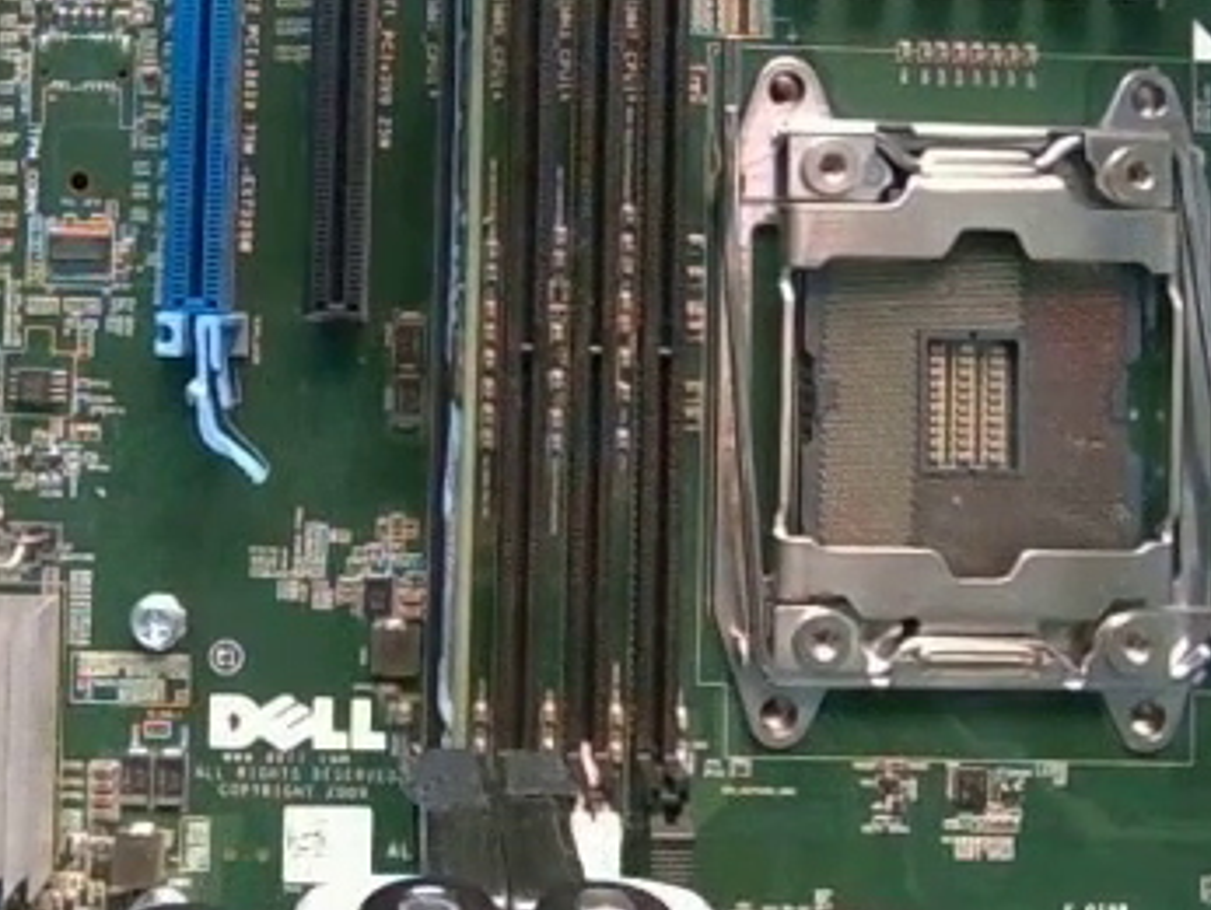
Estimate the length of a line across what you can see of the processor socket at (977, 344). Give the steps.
Real size ≈ 8.4 cm
Edge pixels: (973, 688), (981, 132)
Size in the image = sqrt((981 - 973)^2 + (688 - 132)^2) = 556 px
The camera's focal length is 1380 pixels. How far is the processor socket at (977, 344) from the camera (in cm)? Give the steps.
Depth = focal length * real size / size in the image = 1380 * 8.4 / 556 = 20.8 cm
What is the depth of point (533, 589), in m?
0.20
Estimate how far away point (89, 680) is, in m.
0.21
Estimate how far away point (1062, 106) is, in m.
0.21
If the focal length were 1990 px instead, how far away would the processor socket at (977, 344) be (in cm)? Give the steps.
Depth = focal length * real size / size in the image = 1990 * 8.4 / 556 = 30.1 cm
